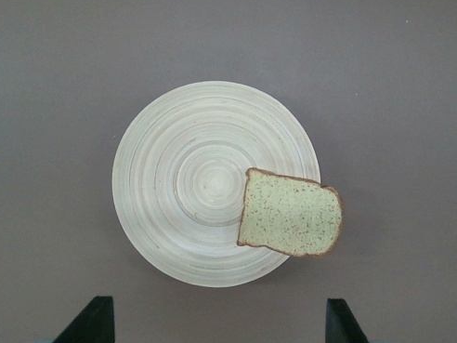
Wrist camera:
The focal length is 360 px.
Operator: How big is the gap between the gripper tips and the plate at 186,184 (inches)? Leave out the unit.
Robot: 15.5
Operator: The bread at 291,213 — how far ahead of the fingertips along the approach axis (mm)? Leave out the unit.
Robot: 341
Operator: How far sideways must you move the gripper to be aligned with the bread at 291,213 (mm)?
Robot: 75 right
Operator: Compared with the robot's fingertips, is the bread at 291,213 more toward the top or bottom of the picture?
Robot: top
